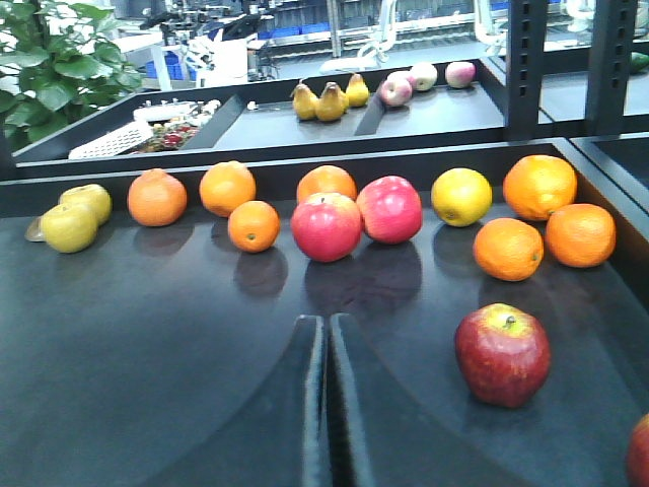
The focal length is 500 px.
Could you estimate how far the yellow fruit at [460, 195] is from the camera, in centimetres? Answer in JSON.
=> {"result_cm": 69.7}
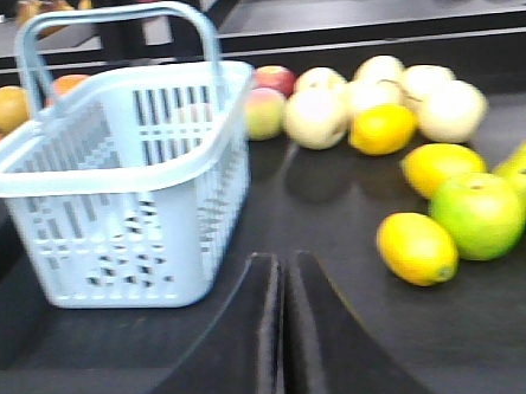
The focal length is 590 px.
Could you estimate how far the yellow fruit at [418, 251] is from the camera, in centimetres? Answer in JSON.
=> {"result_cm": 49.5}
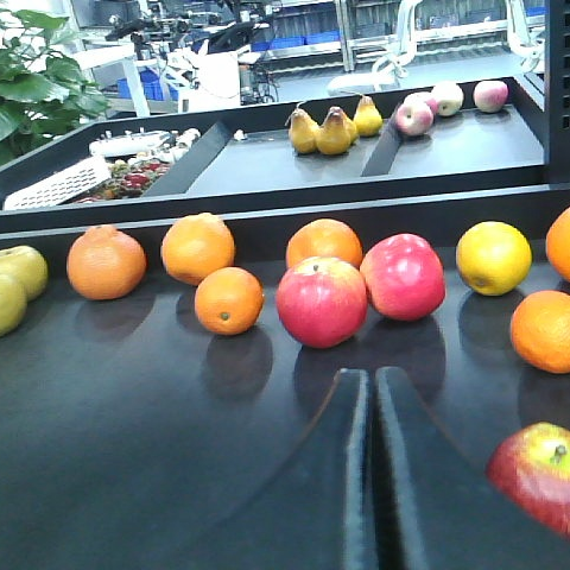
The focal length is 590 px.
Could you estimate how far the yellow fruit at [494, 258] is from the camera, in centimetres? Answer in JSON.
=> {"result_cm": 63.8}
